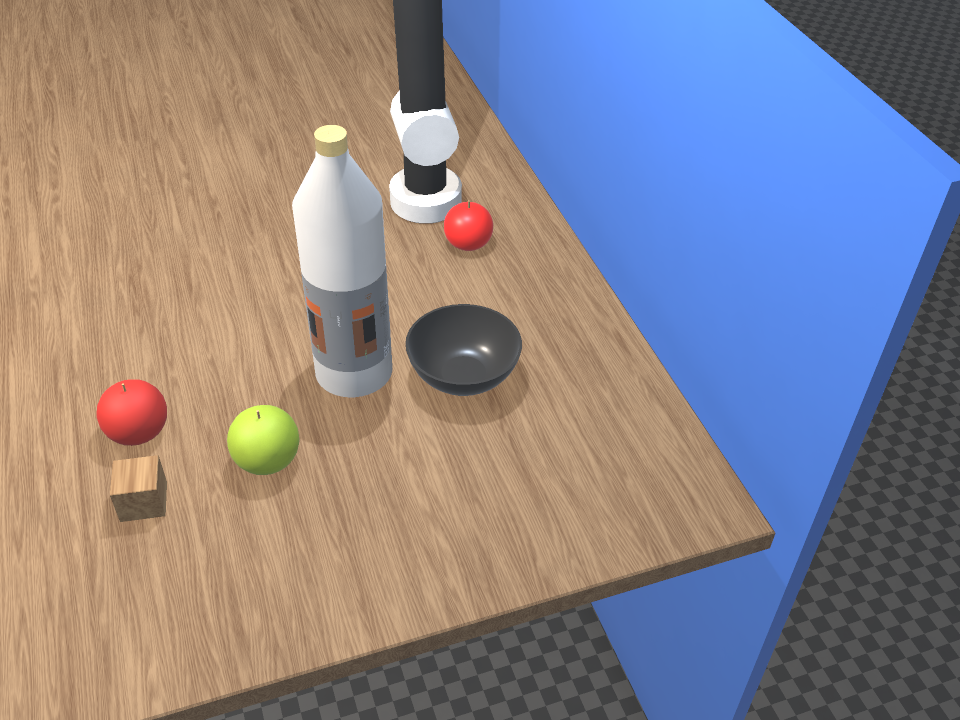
> Given 200 cm, is the surface at (x=100, y=424) nearer the camera than that?
A. Yes B. No
A
> What is the depth value of the bottle near (x=343, y=269)?
A. 100.8 cm B. 184.6 cm
A
> What's the distance to the cube near (x=138, y=488) from the camera position?
A. 204.4 cm B. 142.0 cm C. 98.6 cm
C
> Distance of the bowl near (x=463, y=348) from the lens?
A. 118.6 cm B. 82.8 cm
A
> How far is the surface at (x=103, y=386) from where the picture was taken?
A. 36.2 cm B. 114.2 cm C. 64.3 cm
B
> Find the distance between the surface at (x=35, y=562) and the camera.
A. 378.0 cm B. 97.6 cm C. 192.1 cm
B
> Nearer to camera: the surface at (x=479, y=375), or the surface at (x=866, y=113)?
A. the surface at (x=479, y=375) B. the surface at (x=866, y=113)
B
